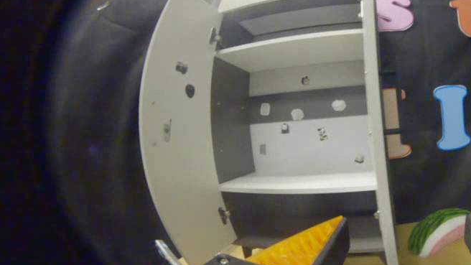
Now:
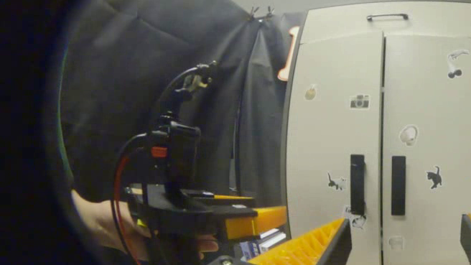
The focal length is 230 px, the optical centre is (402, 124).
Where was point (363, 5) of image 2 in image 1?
out of view
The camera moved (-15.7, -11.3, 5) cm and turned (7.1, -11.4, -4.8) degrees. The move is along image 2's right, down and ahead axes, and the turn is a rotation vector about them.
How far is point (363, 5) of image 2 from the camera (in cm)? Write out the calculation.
Match in image 1: out of view, so can't triangulate
Depth by eye ≈ 60.0 cm
